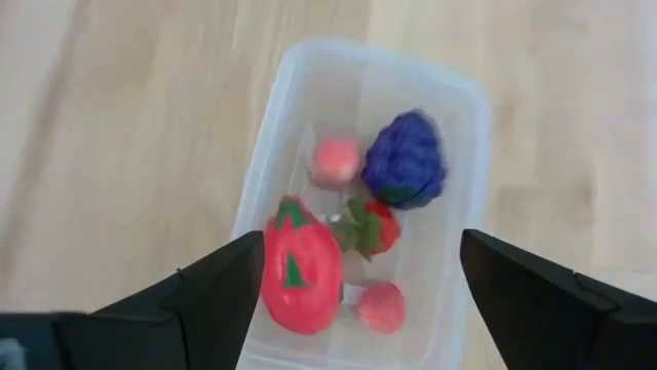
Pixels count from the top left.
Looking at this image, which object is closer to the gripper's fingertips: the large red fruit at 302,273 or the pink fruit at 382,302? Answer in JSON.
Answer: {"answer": "large red fruit"}
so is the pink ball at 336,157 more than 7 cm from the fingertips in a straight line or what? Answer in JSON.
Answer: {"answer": true}
